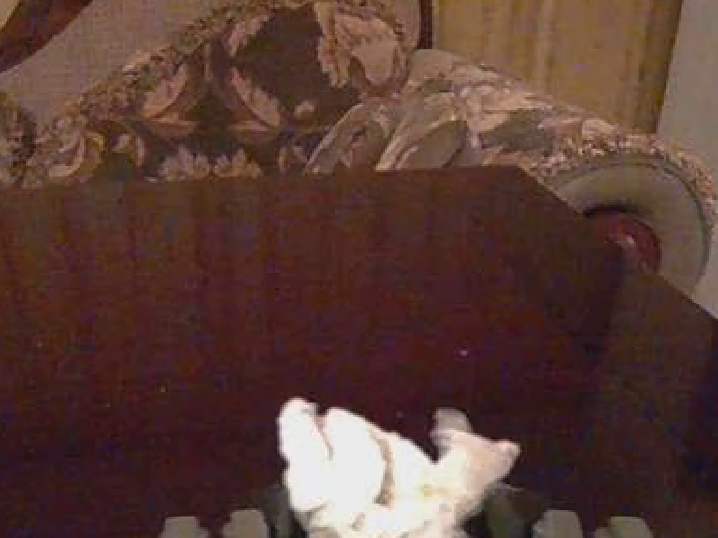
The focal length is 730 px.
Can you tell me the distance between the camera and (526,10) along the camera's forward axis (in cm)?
227.9

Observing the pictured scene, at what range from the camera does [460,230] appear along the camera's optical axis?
443mm

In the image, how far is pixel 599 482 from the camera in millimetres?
240

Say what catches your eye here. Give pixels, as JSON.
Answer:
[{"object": "crumpled white paper", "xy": [395, 479]}]

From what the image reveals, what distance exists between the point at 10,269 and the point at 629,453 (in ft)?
1.013

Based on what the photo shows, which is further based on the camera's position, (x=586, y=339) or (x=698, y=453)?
(x=586, y=339)

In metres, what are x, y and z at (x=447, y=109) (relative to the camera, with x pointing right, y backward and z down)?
(0.117, -0.990, -0.209)

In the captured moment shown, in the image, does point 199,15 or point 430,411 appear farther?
point 199,15

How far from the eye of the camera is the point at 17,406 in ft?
0.889

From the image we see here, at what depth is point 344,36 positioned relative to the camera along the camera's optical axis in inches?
54.04

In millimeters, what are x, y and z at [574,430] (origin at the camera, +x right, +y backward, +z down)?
(80, -266, 60)

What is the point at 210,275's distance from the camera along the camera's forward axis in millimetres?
377

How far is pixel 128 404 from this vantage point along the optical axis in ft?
0.900

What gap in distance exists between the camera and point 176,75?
4.440 feet

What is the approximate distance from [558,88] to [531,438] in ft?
7.470

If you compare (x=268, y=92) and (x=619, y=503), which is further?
(x=268, y=92)

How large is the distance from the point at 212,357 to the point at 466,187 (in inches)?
10.36

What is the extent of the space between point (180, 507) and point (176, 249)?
20.3 centimetres
